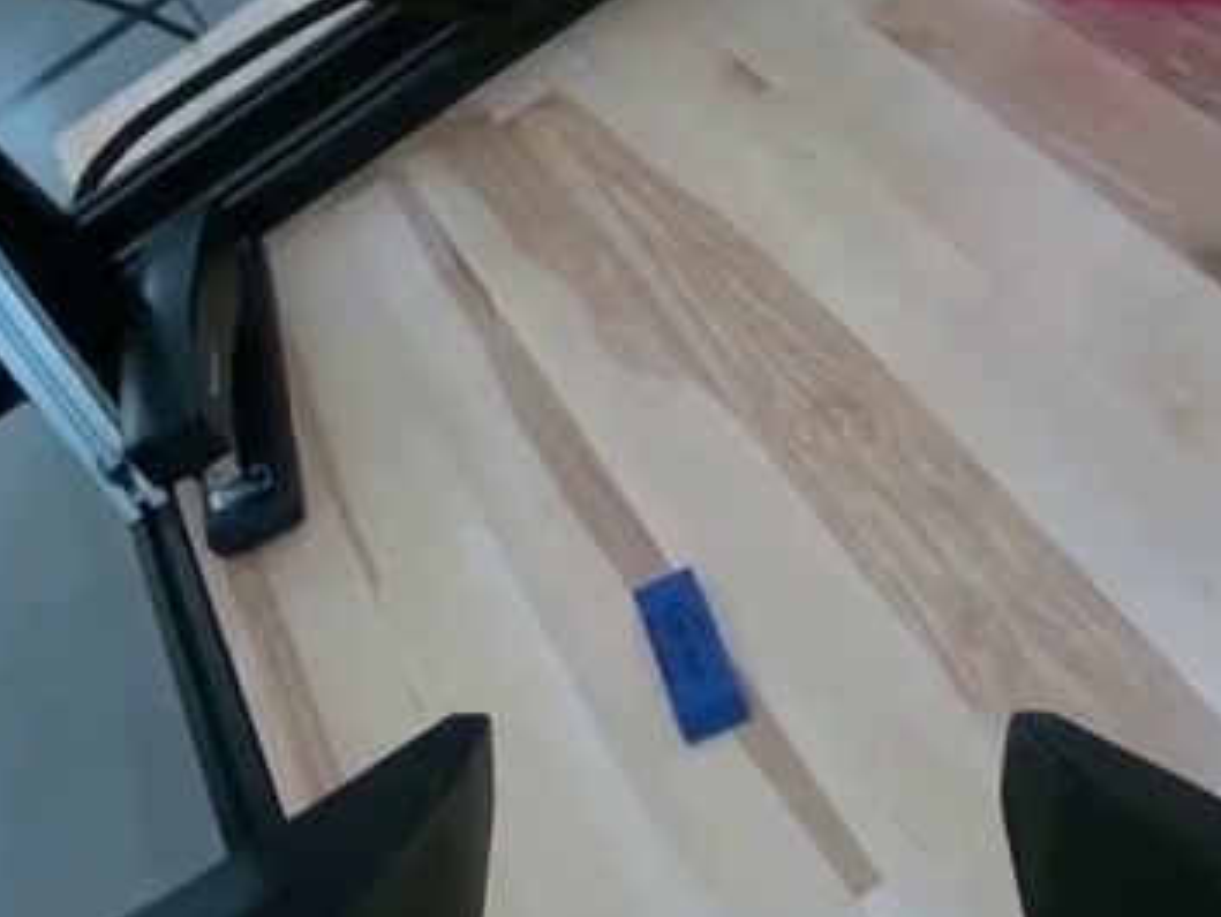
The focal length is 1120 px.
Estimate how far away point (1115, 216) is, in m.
0.35
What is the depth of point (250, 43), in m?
0.53
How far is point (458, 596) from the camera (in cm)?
36.2
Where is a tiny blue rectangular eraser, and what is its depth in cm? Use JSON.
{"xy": [693, 659], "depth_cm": 31.8}
